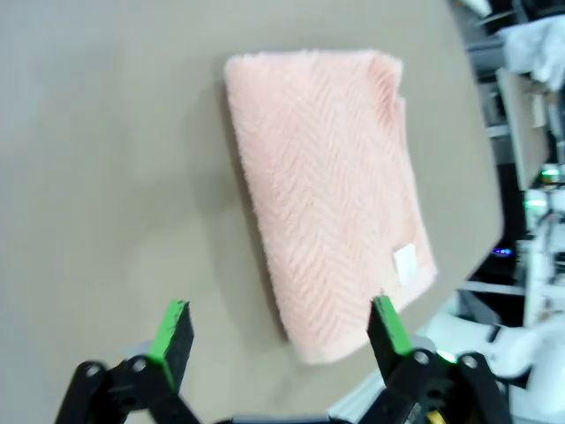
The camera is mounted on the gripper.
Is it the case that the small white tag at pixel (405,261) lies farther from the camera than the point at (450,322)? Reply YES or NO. NO
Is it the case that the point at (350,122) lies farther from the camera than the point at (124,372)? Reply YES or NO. YES
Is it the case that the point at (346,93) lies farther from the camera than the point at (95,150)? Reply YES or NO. YES
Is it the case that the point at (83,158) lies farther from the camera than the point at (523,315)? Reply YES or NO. NO
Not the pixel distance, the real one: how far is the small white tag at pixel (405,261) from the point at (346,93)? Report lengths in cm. 17.9 centimeters
